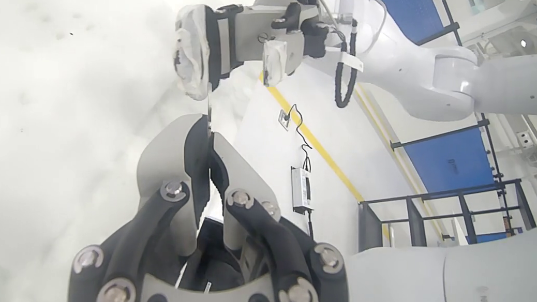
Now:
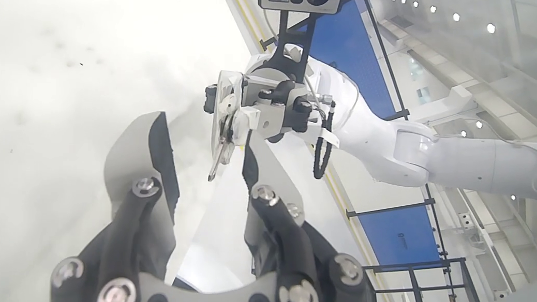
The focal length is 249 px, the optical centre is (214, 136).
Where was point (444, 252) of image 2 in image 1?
[499, 174]
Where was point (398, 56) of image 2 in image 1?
out of view
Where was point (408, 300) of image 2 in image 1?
[458, 225]
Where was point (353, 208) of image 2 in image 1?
[397, 138]
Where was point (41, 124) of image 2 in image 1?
[44, 101]
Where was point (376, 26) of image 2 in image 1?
out of view
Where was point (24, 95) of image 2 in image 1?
[22, 76]
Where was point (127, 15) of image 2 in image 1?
out of view
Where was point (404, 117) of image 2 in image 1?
[454, 31]
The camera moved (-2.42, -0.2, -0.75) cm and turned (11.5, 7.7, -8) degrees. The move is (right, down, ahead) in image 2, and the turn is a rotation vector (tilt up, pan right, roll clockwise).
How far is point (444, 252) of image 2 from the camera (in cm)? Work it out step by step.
In image 1: (499, 174)
Lens distortion: too large to triangulate
Depth ≈ 364.1 cm
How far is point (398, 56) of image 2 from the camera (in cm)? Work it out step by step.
In image 1: out of view, so can't triangulate
Depth ≈ 531.5 cm
